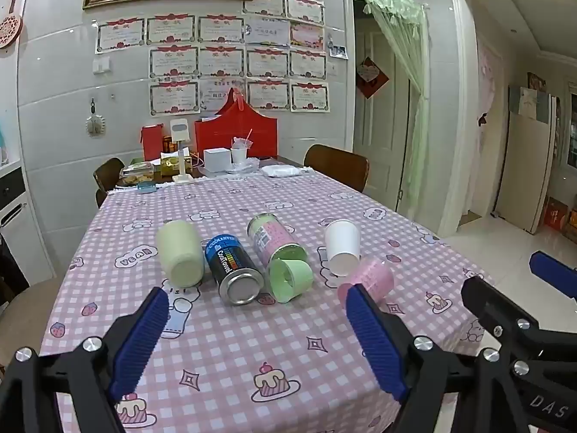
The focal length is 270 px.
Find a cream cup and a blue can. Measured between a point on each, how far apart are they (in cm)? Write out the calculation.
Cream cup: at (179, 253), depth: about 38.3 cm
Blue can: at (233, 271), depth: about 34.7 cm
Difference in the image plane: about 8.6 cm
Depth difference = 38.3 - 34.7 = 3.6 cm
Distance = sqrt(difference in the image plane^2 + depth difference^2) = sqrt(8.6^2 + 3.6^2) = 9.3 cm
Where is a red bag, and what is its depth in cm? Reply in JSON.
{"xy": [237, 131], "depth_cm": 124.9}
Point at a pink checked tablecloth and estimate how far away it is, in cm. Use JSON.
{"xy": [237, 344], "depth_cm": 30.4}
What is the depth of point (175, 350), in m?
0.289
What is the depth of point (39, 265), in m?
1.199
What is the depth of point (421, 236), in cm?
54.8
